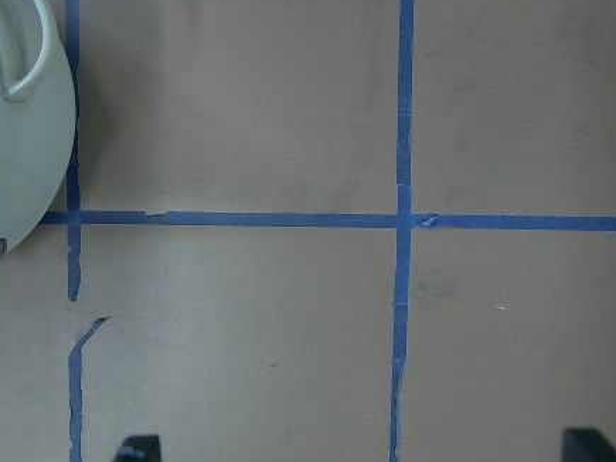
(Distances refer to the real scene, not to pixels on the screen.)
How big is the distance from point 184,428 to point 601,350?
31.2cm

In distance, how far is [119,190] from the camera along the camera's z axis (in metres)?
0.485

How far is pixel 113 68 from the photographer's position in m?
0.476

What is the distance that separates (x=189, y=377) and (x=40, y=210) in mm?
164

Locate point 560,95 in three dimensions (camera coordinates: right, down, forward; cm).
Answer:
(17.8, -9.6, 46.1)

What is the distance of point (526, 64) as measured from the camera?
0.460m

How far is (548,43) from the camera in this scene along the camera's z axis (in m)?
0.458

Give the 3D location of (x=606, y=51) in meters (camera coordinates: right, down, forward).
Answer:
(0.209, -0.126, 0.456)

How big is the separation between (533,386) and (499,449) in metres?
0.054

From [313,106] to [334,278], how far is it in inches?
4.94

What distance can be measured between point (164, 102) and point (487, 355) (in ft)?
0.979

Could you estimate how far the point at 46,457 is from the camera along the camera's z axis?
1.675 ft

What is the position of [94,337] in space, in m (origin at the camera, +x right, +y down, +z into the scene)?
(-0.161, 0.081, 0.499)

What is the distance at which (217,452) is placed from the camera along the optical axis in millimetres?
503

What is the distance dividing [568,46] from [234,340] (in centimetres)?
32.0

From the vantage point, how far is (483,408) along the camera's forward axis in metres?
0.486

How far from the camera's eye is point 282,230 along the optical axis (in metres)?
0.482

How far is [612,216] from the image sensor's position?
46.8cm
